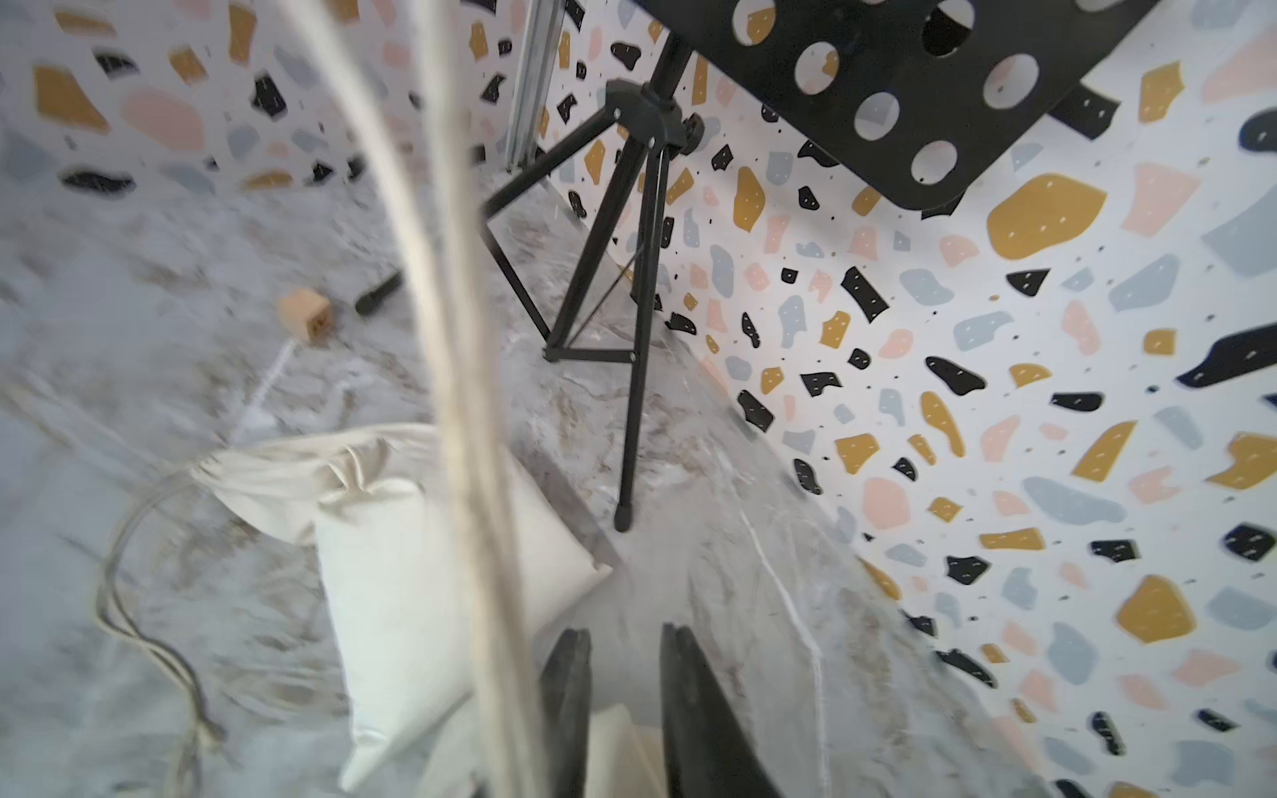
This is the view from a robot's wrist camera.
Operator: How far should the jaws open to grab the wooden cube? Give it in inches. Number only.
Robot: 1.7
